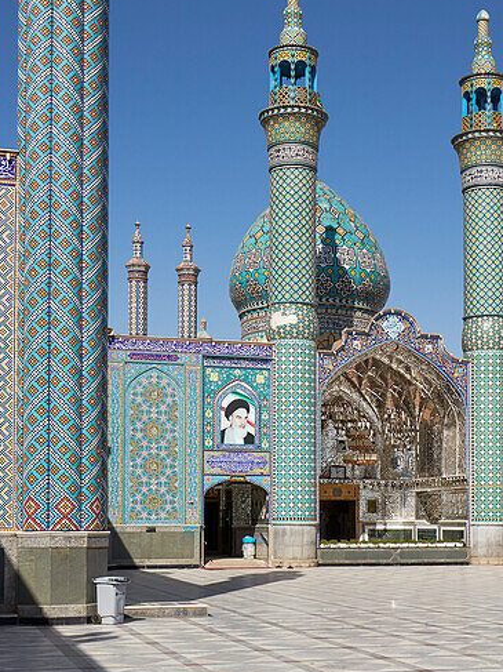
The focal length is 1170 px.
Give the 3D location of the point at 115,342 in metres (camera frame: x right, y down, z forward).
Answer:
(-2.62, 0.14, 22.71)

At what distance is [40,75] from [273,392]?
1189cm

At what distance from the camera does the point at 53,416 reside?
1213 centimetres

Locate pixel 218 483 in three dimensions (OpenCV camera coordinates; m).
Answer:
(-0.65, 2.94, 23.16)

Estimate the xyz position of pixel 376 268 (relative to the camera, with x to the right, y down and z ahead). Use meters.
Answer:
(3.14, -1.68, 29.07)

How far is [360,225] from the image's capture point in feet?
96.5

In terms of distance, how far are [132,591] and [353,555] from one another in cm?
832

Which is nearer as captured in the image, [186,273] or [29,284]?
[29,284]

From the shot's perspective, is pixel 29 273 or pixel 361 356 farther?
pixel 361 356

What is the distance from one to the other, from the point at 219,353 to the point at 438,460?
19.6ft

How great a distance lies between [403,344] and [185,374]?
4854 mm

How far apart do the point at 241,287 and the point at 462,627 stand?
19.1m

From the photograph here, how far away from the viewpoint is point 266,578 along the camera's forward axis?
19275 millimetres

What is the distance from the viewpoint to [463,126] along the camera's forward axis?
25.6 m

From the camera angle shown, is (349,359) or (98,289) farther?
(349,359)

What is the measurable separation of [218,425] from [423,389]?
542 centimetres

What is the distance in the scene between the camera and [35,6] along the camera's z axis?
1269cm

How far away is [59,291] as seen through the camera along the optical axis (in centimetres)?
1223

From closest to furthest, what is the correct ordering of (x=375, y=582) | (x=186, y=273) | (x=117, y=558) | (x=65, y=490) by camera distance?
1. (x=65, y=490)
2. (x=375, y=582)
3. (x=117, y=558)
4. (x=186, y=273)

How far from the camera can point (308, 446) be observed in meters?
23.0

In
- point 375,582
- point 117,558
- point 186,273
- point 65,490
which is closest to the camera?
point 65,490

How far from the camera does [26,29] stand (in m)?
12.7

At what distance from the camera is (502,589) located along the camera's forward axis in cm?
1665
